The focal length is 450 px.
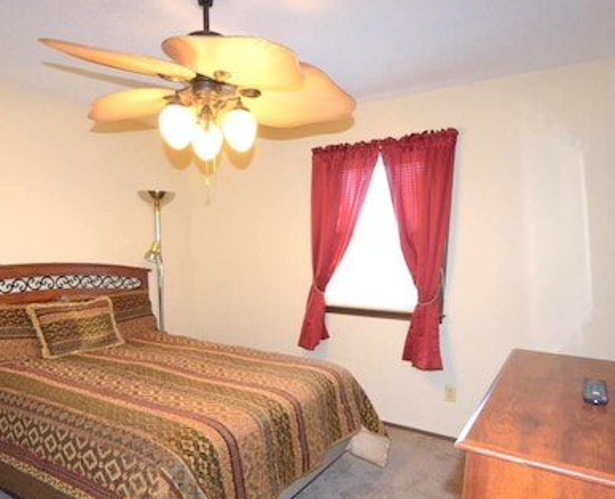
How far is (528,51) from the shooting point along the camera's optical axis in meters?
2.72

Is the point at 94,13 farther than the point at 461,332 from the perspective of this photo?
No

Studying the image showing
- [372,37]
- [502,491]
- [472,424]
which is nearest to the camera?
[502,491]

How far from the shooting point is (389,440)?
112 inches

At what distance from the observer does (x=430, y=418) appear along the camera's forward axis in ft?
10.7

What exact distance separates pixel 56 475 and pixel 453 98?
3150mm

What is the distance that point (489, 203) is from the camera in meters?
3.12

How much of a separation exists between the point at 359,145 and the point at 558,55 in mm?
1210

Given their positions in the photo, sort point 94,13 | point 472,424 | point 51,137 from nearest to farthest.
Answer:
point 472,424 → point 94,13 → point 51,137

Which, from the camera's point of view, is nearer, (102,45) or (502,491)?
(502,491)

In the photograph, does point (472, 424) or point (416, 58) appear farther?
point (416, 58)

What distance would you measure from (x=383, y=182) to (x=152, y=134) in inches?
80.7

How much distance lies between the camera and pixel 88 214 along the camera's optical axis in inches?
134

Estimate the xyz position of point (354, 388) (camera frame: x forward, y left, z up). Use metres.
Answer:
(2.58, -0.26, -0.83)

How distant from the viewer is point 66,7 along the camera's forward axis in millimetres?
2016

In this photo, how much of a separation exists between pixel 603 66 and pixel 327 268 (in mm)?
1966

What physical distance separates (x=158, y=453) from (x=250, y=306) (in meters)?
2.58

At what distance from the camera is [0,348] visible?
2405 millimetres

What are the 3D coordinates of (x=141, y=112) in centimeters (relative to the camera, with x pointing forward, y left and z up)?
(203, 76, 60)

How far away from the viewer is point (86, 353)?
8.70 ft

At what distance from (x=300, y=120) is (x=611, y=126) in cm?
181

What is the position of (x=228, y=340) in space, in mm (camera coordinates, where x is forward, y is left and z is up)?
(4135, 775, -887)

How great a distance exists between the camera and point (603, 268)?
9.29ft
